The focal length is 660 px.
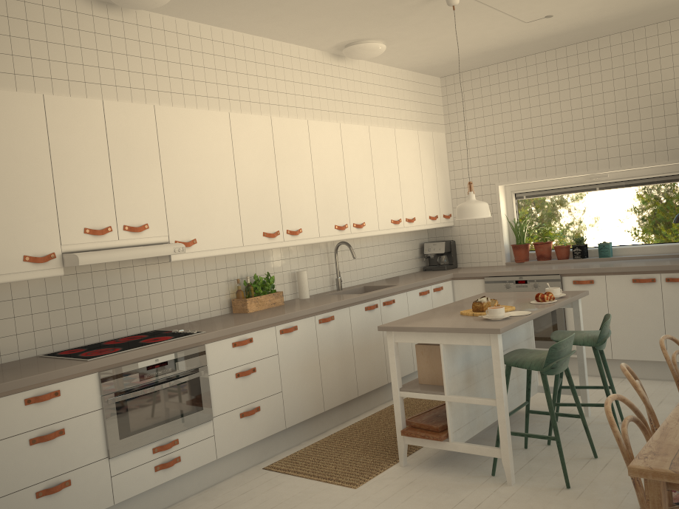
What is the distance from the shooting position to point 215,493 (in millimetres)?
3846

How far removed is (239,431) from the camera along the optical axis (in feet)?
13.4

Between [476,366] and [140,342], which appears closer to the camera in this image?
[140,342]

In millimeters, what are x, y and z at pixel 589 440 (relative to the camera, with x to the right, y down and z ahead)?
(1441, 1071, 3753)

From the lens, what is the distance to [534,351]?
12.4ft

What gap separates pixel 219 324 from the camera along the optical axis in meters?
4.22

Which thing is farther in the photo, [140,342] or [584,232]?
[584,232]

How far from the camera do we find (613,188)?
592 centimetres

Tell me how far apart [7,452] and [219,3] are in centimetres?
273

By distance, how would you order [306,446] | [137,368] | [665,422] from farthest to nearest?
[306,446] → [137,368] → [665,422]

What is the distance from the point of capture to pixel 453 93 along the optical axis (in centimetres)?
664

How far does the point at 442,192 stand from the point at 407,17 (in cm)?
234

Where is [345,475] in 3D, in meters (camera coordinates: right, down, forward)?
(0.04, 1.31, 3.89)

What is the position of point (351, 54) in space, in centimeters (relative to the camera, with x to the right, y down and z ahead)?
(9, -158, 516)

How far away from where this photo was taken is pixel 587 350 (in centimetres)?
548

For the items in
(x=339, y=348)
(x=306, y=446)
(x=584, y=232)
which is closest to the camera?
(x=306, y=446)

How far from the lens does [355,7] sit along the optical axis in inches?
169

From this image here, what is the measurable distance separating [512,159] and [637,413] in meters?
4.37

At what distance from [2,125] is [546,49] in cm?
461

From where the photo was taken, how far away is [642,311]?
5.18 m

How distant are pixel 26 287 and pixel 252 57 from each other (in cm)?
217

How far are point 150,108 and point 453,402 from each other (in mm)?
2503

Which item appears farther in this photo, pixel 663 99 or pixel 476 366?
pixel 663 99
